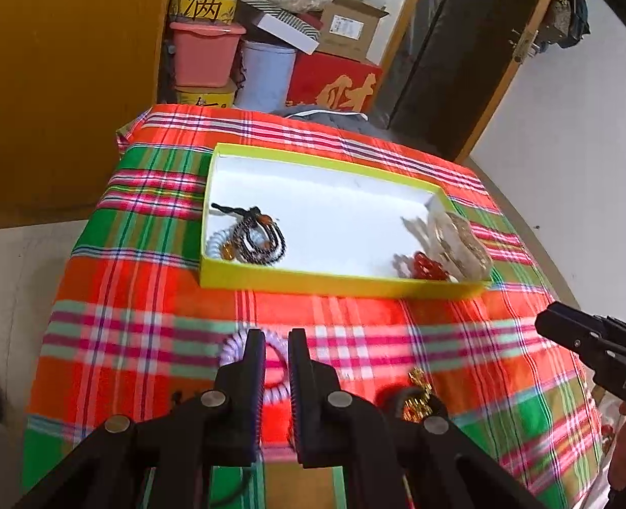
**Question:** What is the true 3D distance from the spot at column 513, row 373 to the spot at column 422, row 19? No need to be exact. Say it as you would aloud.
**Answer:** one thousand eight hundred fifty-one millimetres

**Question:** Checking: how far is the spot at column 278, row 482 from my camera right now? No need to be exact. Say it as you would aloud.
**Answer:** one hundred forty-seven millimetres

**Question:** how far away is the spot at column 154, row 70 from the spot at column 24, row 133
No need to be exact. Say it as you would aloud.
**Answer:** three hundred sixty-three millimetres

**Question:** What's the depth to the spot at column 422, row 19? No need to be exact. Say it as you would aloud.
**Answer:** one thousand three hundred twenty-four millimetres

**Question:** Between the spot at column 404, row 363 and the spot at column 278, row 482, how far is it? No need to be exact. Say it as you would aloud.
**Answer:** one hundred thirty millimetres

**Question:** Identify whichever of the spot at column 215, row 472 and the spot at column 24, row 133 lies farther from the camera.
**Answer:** the spot at column 24, row 133

